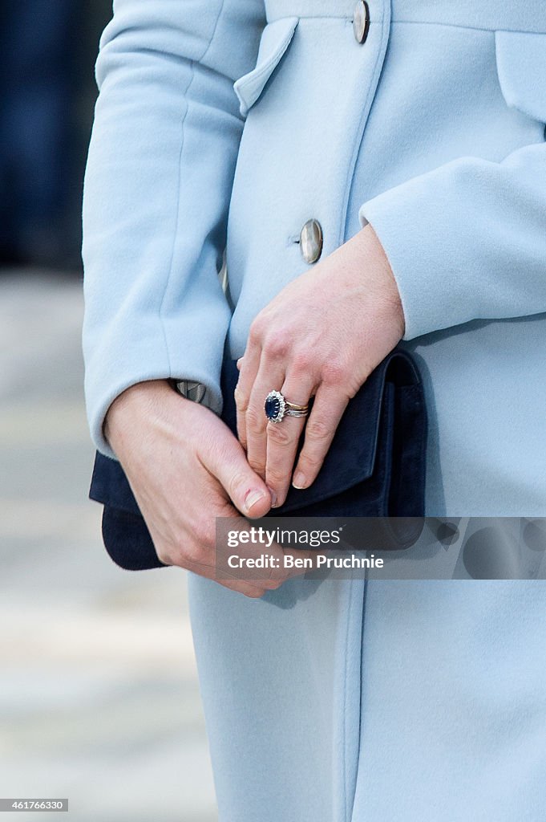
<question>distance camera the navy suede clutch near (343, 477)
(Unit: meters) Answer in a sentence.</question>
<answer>Along the camera's viewing axis, the navy suede clutch near (343, 477) is 1.053 meters out.</answer>
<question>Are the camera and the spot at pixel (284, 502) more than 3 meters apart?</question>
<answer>Nope.</answer>
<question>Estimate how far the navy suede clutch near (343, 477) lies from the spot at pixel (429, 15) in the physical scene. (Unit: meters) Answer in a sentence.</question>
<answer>In the real scene, the spot at pixel (429, 15) and the navy suede clutch near (343, 477) are separated by 0.302 meters, point to point.</answer>
